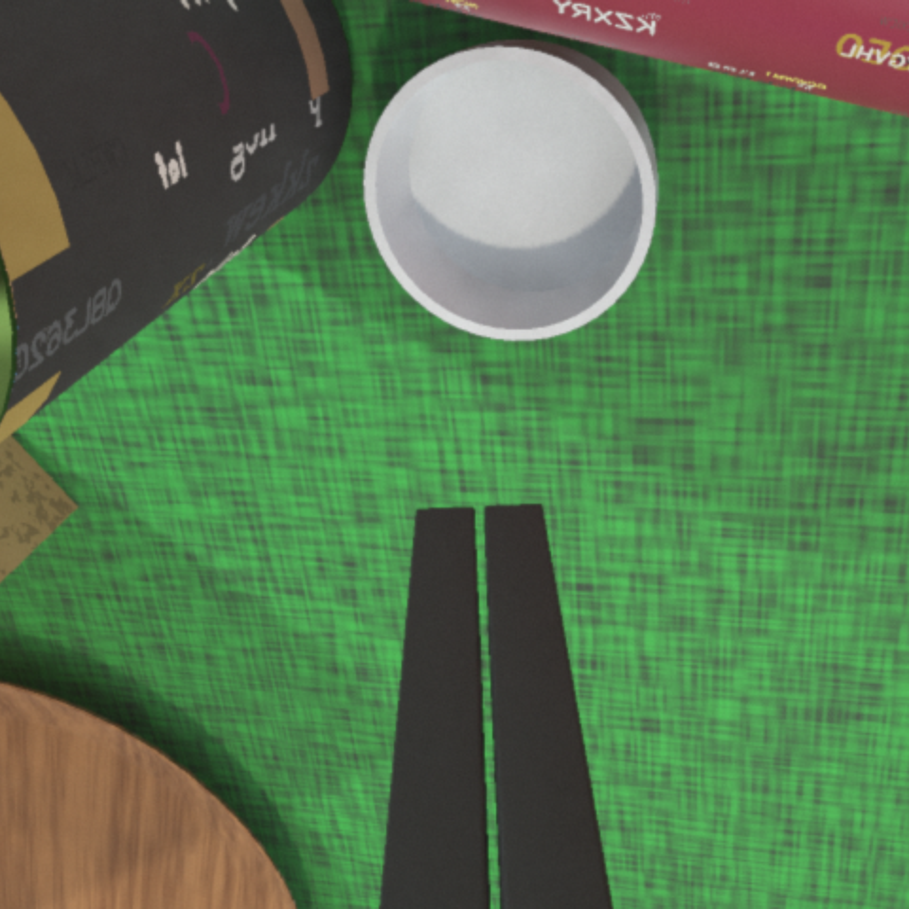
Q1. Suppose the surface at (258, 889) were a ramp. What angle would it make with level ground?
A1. 18°.

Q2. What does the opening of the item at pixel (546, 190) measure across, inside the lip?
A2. 5.0 centimetres.

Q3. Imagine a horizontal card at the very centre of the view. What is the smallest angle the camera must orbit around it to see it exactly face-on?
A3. 33°.

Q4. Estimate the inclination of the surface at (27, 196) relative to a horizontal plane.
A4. 90°.

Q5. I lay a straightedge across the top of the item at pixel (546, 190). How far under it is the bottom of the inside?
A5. 1.6 centimetres.

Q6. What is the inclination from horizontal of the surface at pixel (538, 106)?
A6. 0°.

